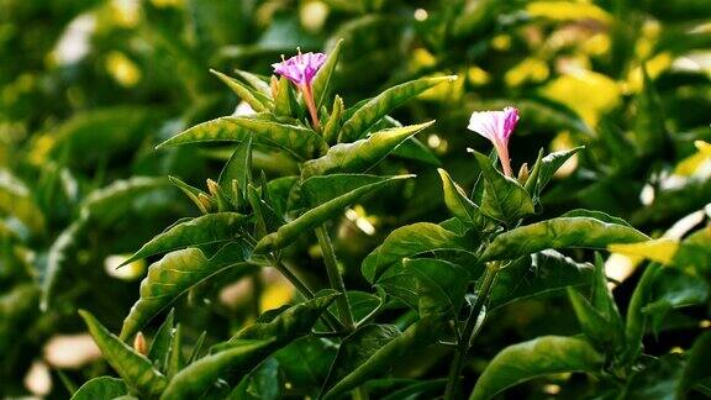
Input: longest dimension the green leaf located at (261, 131)
Use centimeters.
Output: 7cm
Input: How broad is the flower trumpet tube located at (303, 77) in centimeters?
Output: 2cm
Input: distance from camera to the green leaf located at (261, 131) in centimeters?
Output: 69cm
Input: Report the depth value at the flower trumpet tube located at (303, 77). Use centimeters.
Output: 70cm
